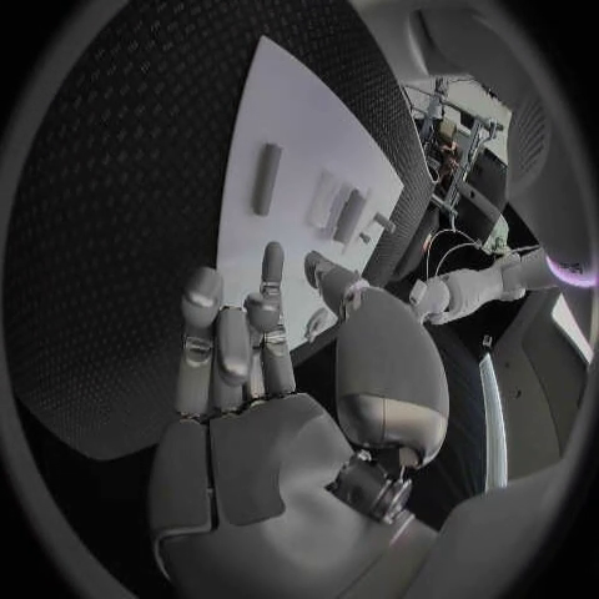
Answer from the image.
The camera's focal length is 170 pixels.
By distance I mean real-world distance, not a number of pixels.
Find the distance between pixel 241,140 and pixel 246,240. A rough figure will do. Answer: Around 8 cm
Can you tell me which is farther away, pixel 230,232 or pixel 241,140? Answer: Pixel 230,232
What's the camera's distance to pixel 260,235? A rough figure will do. Answer: Around 17 cm
